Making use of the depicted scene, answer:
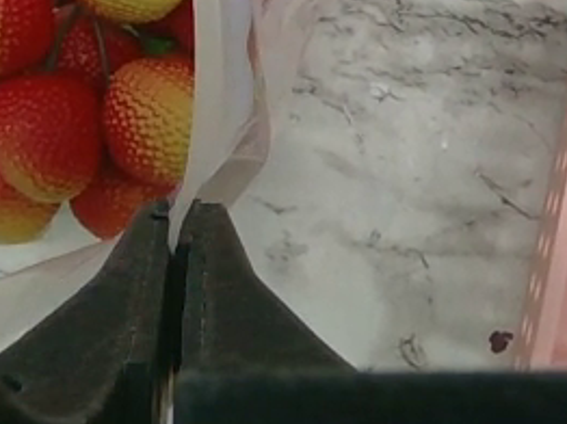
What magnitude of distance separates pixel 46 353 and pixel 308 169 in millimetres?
260

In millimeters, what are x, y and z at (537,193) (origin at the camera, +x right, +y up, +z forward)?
(96, 8, 330)

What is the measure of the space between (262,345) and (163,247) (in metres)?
0.037

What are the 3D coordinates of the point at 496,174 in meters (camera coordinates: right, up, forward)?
(0.081, 0.015, 0.330)

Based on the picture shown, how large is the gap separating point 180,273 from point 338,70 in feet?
0.777

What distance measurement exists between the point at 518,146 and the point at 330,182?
0.073m

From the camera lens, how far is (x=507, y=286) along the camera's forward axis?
1.094 ft

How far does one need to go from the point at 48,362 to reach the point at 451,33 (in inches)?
10.85

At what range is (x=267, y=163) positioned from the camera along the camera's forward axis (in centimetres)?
34.2

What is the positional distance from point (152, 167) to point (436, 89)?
133mm

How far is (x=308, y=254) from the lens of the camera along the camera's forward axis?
342 mm

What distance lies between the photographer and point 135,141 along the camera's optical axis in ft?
0.797

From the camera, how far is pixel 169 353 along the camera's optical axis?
0.291 ft

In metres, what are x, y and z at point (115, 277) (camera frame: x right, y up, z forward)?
(-0.021, -0.008, 0.106)

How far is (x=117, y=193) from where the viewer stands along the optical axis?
26.5 centimetres

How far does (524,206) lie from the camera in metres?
0.330

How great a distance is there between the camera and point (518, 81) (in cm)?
32.6

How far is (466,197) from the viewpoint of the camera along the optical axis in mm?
332
